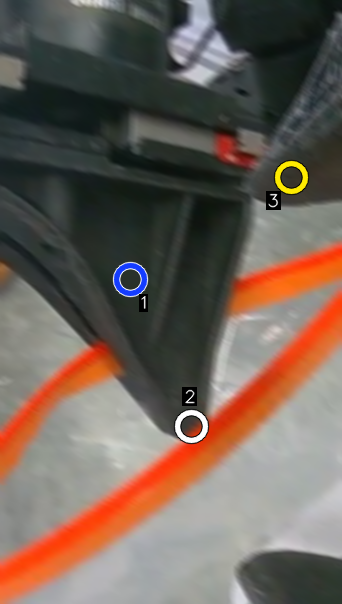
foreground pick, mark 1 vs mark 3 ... mark 3
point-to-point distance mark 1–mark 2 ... 2 inches
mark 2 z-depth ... 9 inches
